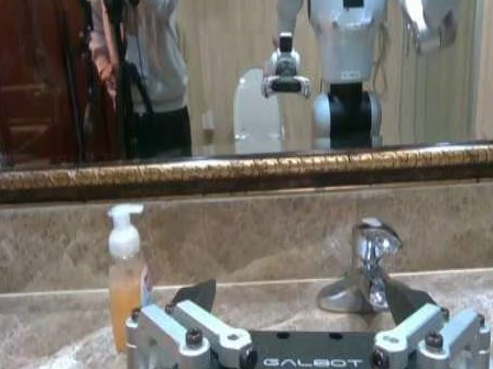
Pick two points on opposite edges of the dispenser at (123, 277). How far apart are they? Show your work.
True size ≈ 4.2 cm
Edges: (109, 278), (147, 276)
Size in the image = sqrt((147 - 109)^2 + (278 - 276)^2) = 38 px
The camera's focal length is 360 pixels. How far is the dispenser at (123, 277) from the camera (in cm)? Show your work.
Distance = focal length * true size / size in the image = 360 * 4.2 / 38 = 39.8 cm
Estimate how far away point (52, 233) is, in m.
0.504
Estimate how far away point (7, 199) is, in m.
0.493
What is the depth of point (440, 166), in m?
0.487
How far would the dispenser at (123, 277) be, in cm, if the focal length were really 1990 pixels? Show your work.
Distance = focal length * true size / size in the image = 1990 * 4.2 / 38 = 219.9 cm
